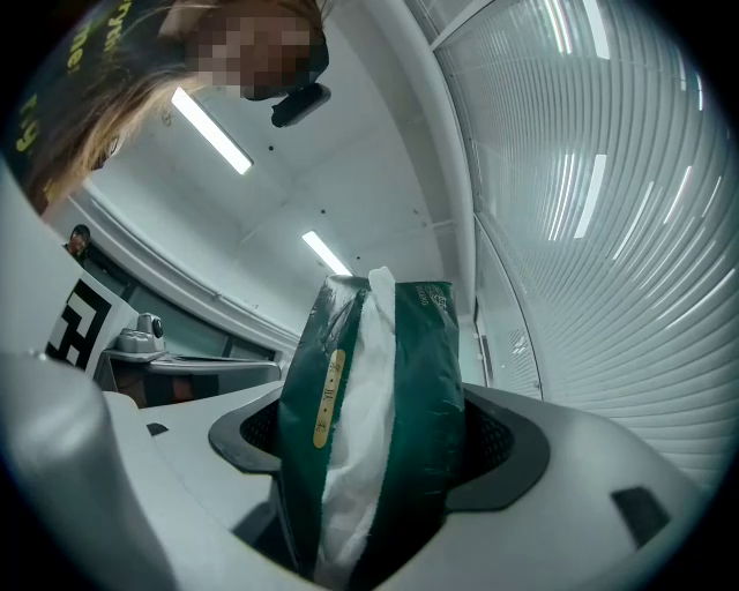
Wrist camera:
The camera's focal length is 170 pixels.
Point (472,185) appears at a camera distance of 1.02 meters.
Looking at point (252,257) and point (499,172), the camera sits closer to point (499,172).
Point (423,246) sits 2.80 meters from the camera.
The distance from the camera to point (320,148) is 1.60 meters.
